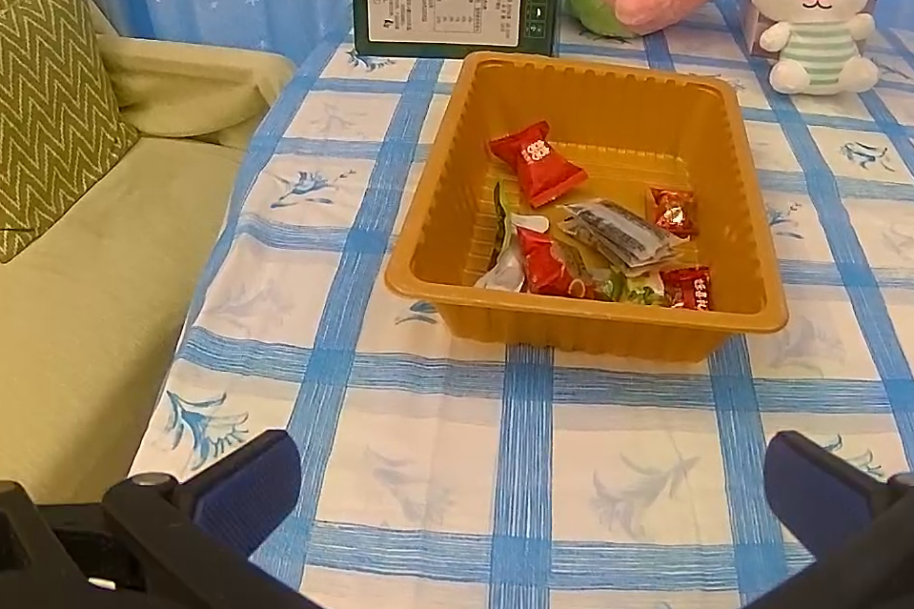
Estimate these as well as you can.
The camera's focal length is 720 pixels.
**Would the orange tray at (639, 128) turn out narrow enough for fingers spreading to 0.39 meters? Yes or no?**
Yes.

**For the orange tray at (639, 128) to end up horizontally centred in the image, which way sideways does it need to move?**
Left.

